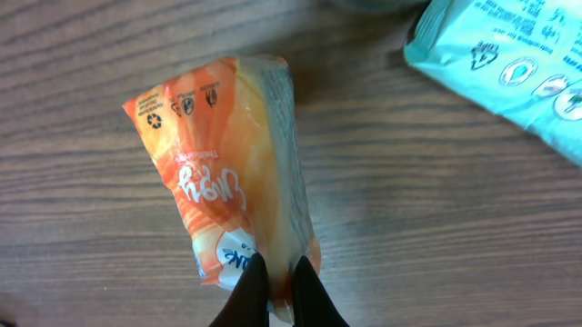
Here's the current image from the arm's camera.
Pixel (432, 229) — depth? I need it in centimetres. 17.3 cm.
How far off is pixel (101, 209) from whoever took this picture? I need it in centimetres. 18.9 cm.
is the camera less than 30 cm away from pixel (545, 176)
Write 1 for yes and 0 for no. 1
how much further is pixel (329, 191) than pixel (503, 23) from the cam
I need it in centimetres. 6.3 cm.
